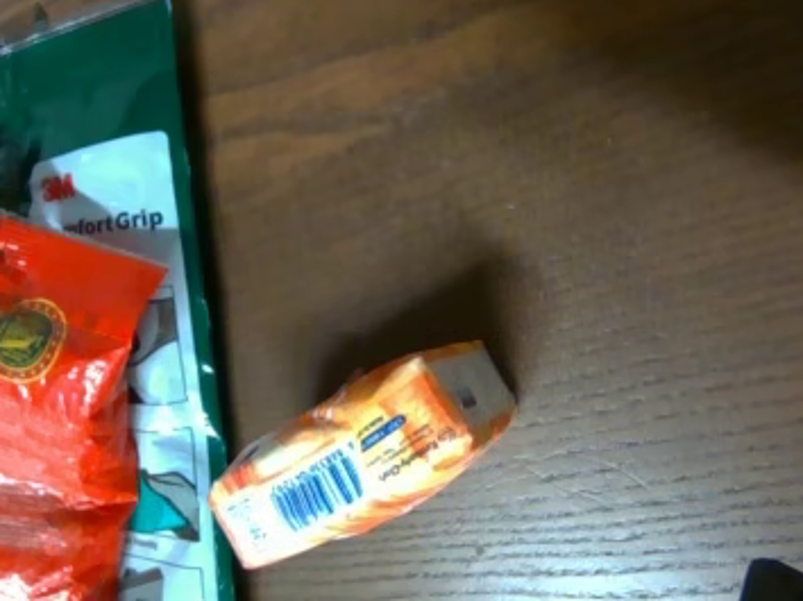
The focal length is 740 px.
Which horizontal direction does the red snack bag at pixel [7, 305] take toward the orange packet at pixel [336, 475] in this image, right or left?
right
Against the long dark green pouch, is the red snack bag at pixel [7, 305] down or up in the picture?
down
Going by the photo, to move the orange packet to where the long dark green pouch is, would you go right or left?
left
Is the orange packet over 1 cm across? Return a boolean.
True
